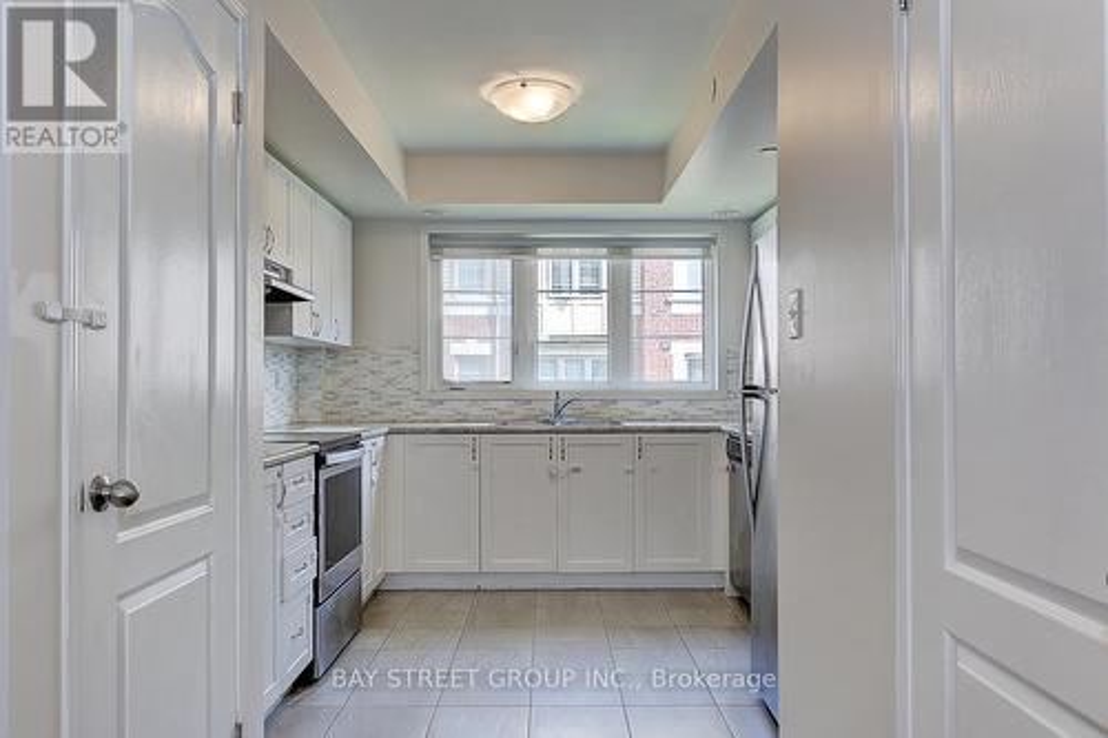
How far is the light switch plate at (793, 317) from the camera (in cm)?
185.2
